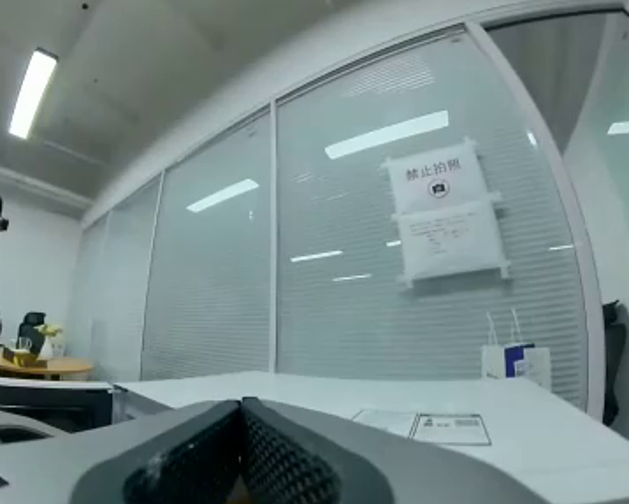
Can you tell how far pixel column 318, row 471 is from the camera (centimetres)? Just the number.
6.4
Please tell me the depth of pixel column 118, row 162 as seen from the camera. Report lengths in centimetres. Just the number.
243.4
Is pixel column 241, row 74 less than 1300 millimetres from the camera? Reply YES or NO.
NO.
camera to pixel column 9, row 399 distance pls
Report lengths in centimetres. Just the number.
11.9
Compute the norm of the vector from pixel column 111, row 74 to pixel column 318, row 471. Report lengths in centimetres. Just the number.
327.5
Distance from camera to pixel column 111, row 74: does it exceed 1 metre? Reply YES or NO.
YES.
